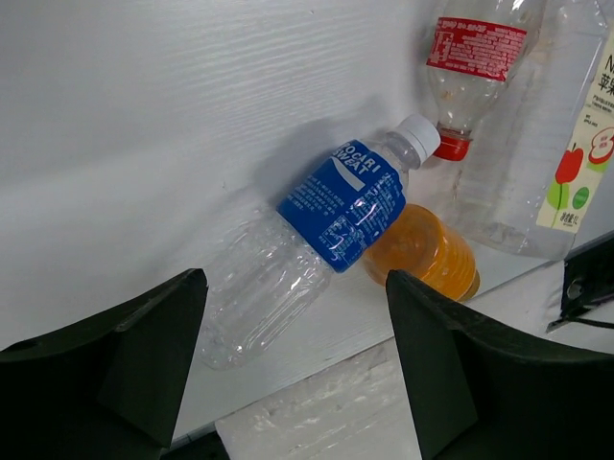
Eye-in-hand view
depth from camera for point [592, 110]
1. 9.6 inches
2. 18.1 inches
1.
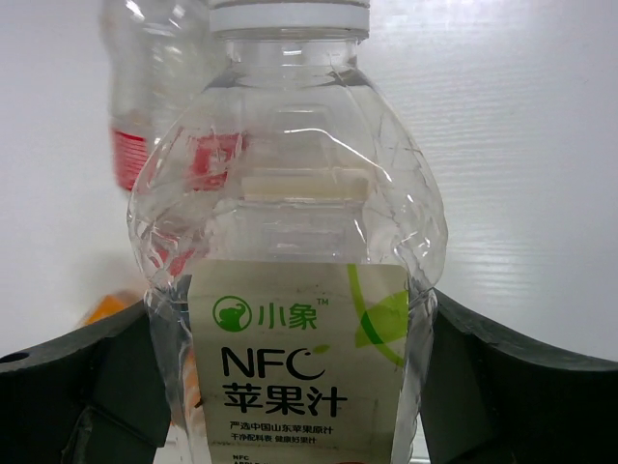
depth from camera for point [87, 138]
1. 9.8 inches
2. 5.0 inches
1.
